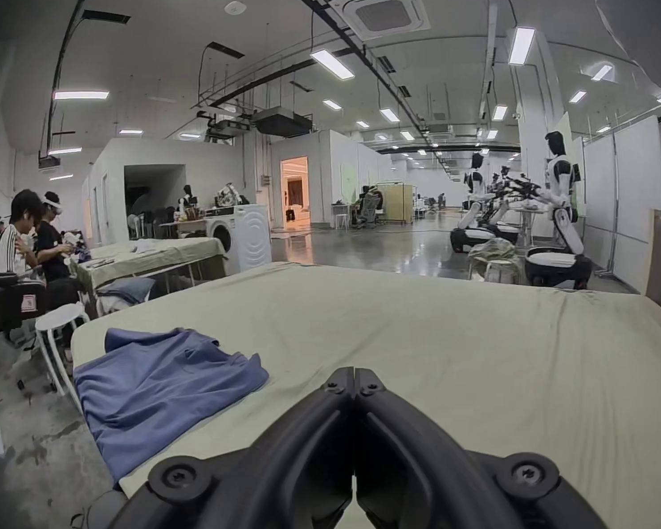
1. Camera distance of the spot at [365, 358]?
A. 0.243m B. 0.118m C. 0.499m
C
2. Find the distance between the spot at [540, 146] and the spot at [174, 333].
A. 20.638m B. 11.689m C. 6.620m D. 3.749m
C
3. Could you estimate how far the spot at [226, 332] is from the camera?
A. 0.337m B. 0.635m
B
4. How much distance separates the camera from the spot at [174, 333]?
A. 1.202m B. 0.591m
B
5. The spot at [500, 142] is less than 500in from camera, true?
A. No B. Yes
B
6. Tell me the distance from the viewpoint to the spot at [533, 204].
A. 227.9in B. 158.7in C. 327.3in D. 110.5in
D
